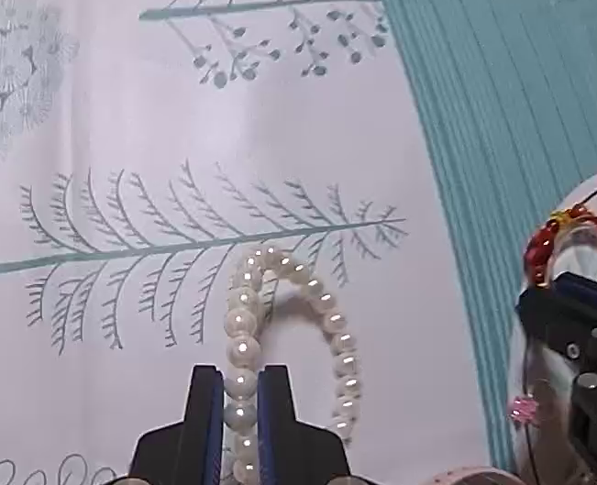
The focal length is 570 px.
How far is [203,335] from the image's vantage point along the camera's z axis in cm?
18.2

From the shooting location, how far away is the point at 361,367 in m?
0.189

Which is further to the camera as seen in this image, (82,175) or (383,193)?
(383,193)

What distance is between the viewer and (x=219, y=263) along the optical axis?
0.190 metres

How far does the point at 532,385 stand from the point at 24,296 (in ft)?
0.617

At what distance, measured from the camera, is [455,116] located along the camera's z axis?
9.04 inches

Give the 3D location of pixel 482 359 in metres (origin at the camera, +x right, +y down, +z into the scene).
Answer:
(0.069, 0.043, 0.199)

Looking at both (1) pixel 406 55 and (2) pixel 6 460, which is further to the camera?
(1) pixel 406 55

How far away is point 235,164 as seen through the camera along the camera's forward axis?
0.661 ft

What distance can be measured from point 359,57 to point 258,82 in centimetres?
4.7

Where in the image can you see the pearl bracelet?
(294, 331)

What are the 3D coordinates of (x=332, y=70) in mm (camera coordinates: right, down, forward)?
(15, -70, 223)

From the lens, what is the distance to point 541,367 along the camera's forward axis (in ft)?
0.668

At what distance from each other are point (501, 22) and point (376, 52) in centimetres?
7.8

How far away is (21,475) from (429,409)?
0.140 metres

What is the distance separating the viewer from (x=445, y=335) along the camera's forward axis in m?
0.199

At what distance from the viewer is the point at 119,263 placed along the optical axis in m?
0.182

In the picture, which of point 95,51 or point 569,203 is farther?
point 569,203
